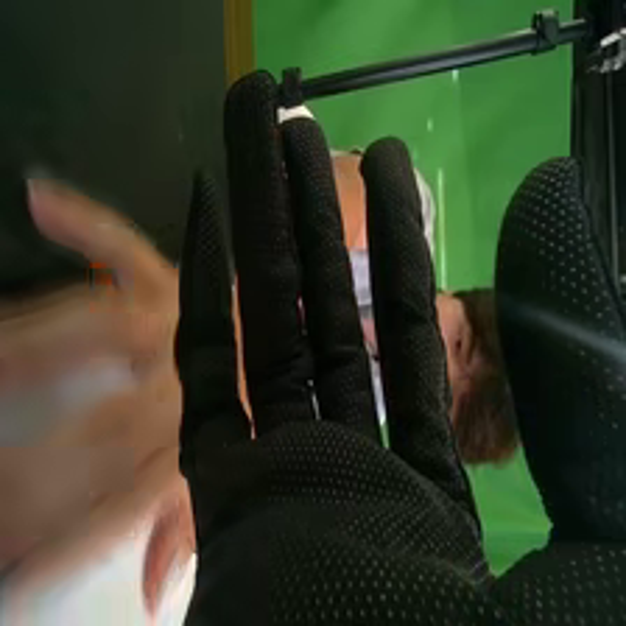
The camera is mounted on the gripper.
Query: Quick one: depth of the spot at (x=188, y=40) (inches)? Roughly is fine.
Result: 12 inches from the camera.
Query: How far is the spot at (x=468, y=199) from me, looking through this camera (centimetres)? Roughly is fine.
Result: It's 131 centimetres away.
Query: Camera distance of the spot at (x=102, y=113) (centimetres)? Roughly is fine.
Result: Looks like 19 centimetres.
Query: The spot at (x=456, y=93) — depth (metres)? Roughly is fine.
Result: The camera is 1.33 metres from the spot at (x=456, y=93).
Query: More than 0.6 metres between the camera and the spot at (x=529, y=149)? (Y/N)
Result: Y.
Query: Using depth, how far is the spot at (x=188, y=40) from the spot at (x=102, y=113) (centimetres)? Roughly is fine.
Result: They're about 13 centimetres apart.
